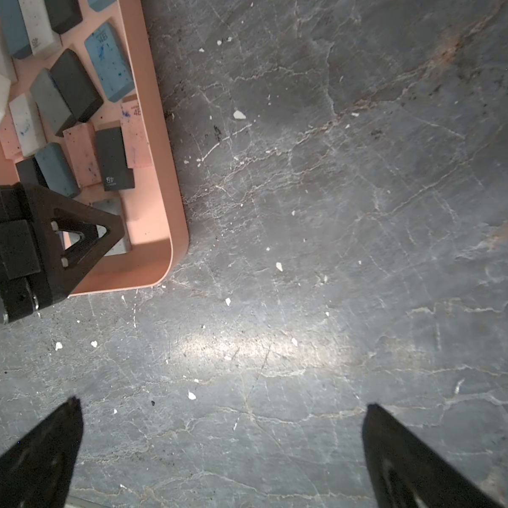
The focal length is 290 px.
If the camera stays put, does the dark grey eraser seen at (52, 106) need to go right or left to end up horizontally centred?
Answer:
Right
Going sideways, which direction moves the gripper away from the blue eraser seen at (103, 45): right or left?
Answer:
Right
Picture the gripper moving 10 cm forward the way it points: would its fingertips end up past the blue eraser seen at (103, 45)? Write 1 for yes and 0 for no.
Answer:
0
